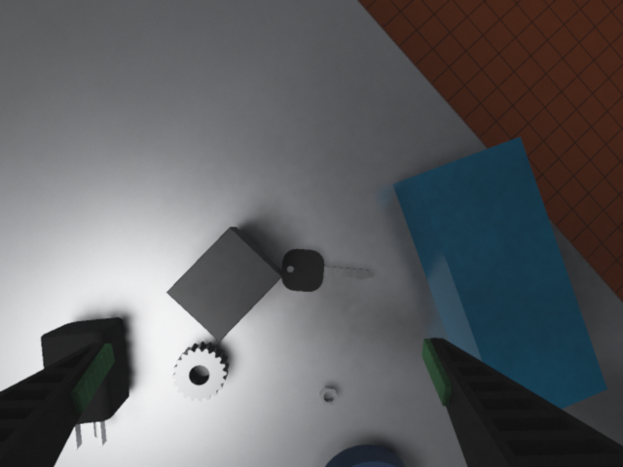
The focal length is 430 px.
[INFO] the plug distance along gripper axis: 2.8 inches
[INFO] Camera frame vertical offset sign from the gripper axis for the gear: down
[INFO] the plug left or right of hand: left
[INFO] jaw tips to the block at column 500, row 271 forward along the gripper's pointing direction: 3.3 inches
